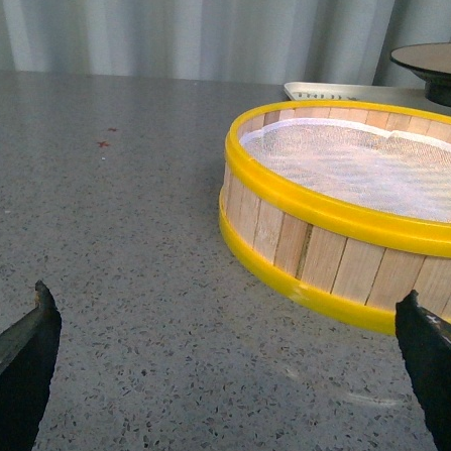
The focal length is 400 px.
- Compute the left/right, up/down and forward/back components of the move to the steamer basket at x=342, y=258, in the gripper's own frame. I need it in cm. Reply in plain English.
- Using the gripper's own axes, the move from the fingertips to the steamer basket at x=342, y=258 is 6.9 cm right, 4.4 cm down and 9.0 cm forward.
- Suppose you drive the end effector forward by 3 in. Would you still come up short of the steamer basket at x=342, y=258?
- yes
